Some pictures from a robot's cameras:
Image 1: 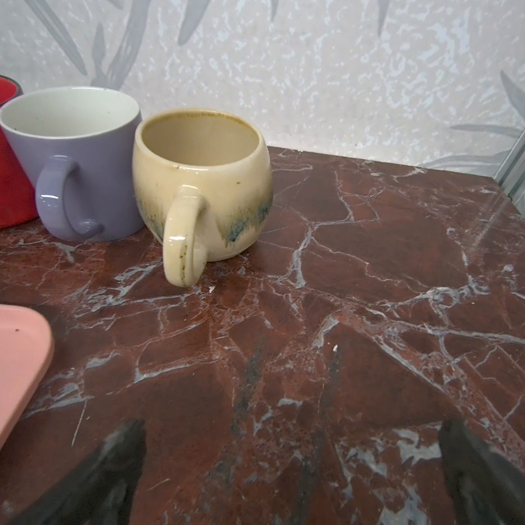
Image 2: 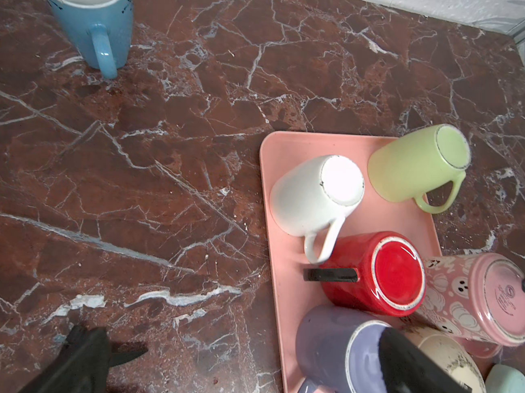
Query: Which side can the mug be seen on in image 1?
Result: left
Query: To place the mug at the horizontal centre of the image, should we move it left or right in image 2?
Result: left
